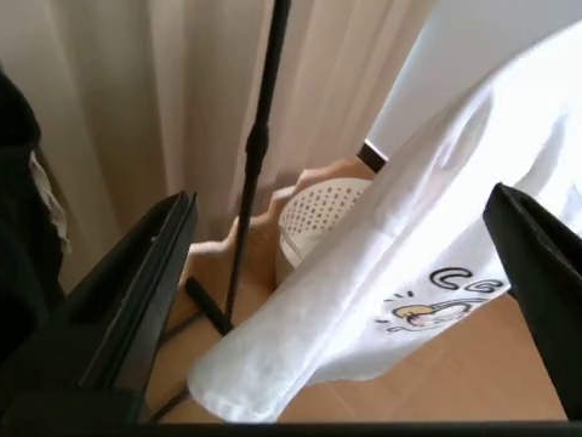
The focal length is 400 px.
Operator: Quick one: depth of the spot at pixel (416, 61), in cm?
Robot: 138.1 centimetres
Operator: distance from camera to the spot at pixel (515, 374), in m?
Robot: 1.316 metres
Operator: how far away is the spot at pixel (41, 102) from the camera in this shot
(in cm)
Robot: 60.9 centimetres
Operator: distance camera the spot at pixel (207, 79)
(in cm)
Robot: 84.1 centimetres
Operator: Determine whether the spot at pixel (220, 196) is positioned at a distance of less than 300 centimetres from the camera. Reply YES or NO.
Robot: YES
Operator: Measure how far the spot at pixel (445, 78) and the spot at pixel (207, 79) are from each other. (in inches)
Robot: 34.5 inches
